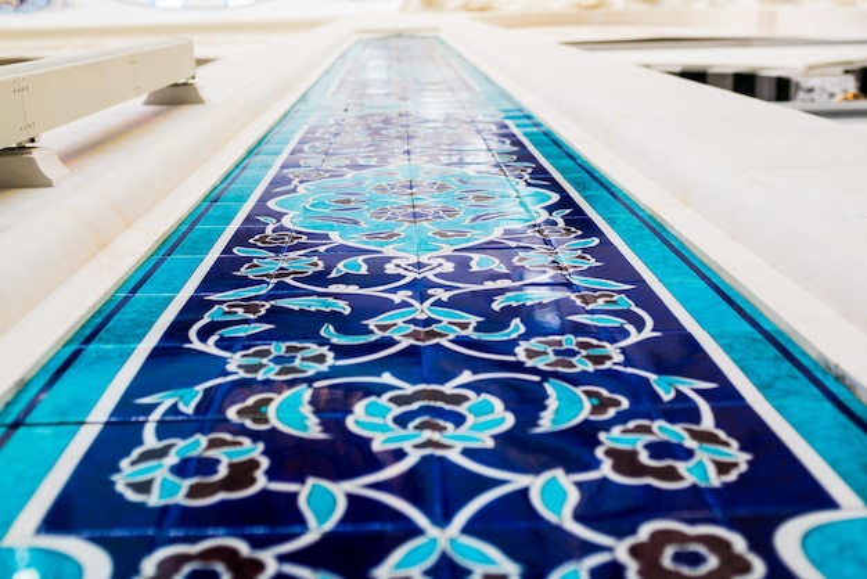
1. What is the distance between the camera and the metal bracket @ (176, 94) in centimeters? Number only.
280
